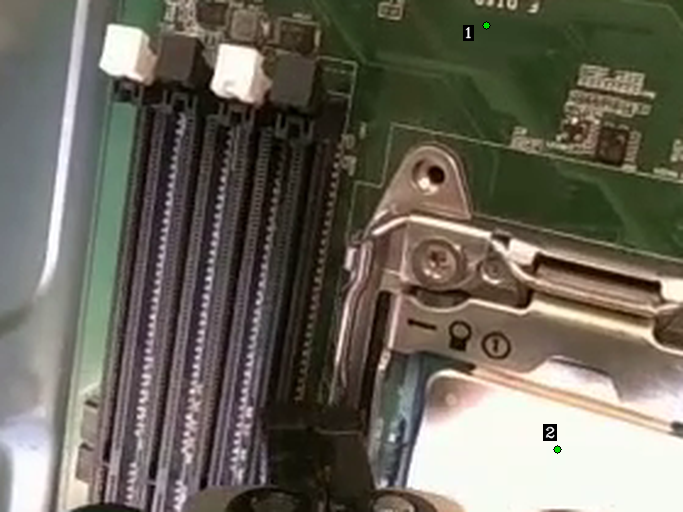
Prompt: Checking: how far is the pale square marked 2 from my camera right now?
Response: 15 centimeters.

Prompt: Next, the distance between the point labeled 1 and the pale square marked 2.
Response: 7 centimeters.

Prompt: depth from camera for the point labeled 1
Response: 15 centimeters.

